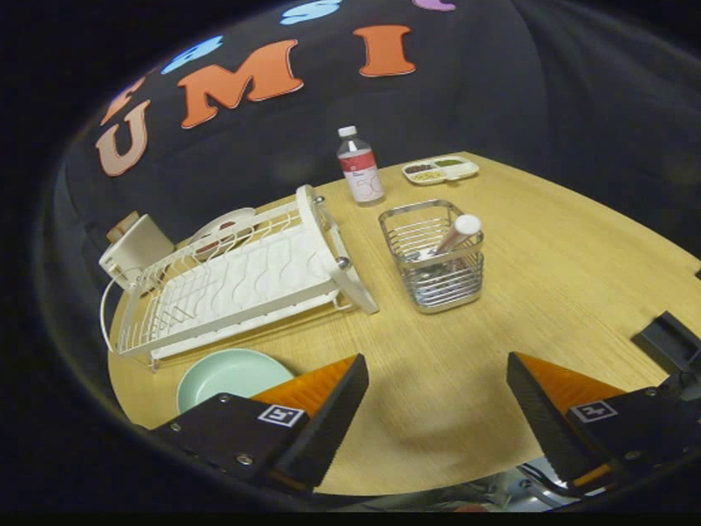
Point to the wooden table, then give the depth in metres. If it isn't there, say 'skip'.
[554, 272], 0.253m
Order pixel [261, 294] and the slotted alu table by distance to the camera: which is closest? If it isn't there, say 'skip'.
skip
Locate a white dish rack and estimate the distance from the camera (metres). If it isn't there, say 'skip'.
[244, 276], 0.416m
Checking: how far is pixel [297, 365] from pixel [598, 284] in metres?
~0.347m.
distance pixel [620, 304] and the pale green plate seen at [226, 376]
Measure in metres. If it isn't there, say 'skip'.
~0.441m.
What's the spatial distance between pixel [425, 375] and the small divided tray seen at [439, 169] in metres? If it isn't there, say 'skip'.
~0.503m.
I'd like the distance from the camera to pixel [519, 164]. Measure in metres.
~0.752m.
